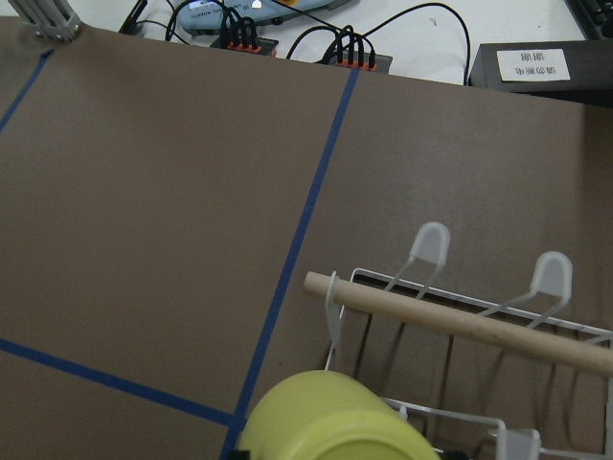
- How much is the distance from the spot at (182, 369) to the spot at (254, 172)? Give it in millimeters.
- 210 mm
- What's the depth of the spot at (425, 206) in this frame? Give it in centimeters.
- 44.2 cm
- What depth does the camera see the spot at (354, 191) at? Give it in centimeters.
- 45.6 cm
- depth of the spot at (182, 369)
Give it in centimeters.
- 39.9 cm
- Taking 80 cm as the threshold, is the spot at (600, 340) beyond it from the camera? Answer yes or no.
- no
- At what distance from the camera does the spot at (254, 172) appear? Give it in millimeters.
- 476 mm
